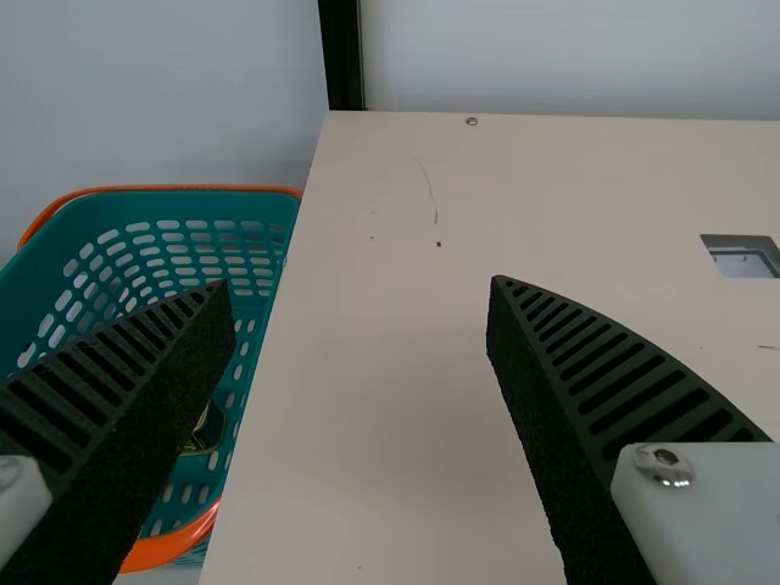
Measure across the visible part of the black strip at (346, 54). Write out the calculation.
True size ≈ 3.9 cm
Opposite edges: (323, 56), (360, 54)
Apparent size = √((360 − 323)² + (56 − 54)²) = 37 px
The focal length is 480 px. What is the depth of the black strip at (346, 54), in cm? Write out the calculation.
Depth = focal length × true size ÷ apparent size = 480 × 3.9 ÷ 37 = 50.6 cm
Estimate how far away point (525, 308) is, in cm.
11.4
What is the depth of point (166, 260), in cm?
59.9
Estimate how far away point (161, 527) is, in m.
0.469
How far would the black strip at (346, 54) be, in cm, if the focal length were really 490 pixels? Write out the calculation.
Depth = focal length × true size ÷ apparent size = 490 × 3.9 ÷ 37 = 51.6 cm
